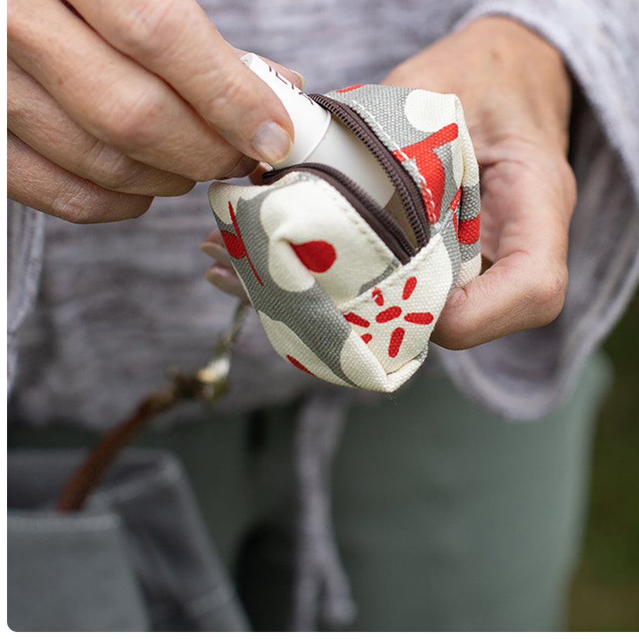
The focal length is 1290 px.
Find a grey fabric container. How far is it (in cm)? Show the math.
Location: (113, 550)
Edges: (8, 514), (234, 592)
Size in pixels = √((234 - 8)² + (592 - 514)²) = 239 px
Real size ≈ 8.6 cm
Depth = focal length × real size / size in pixels = 1290 × 8.6 / 239 = 46.4 cm
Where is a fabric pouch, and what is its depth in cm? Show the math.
Location: (360, 246)
Edges: (297, 365), (436, 95)
Size in pixels = √((436 - 297)² + (365 - 95)²) = 304 px
Real size ≈ 8.4 cm
Depth = focal length × real size / size in pixels = 1290 × 8.4 / 304 = 35.6 cm
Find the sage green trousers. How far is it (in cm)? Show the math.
Location: (405, 505)
Edges: (9, 442), (581, 513)
Size in pixels = √((581 - 9)² + (513 - 442)²) = 576 px
Real size ≈ 24.4 cm
Depth = focal length × real size / size in pixels = 1290 × 24.4 / 576 = 54.6 cm
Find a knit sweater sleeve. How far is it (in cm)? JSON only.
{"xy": [614, 41], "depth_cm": 44.0}
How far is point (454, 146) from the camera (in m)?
0.365
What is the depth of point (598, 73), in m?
0.430
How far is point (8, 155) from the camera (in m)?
0.361
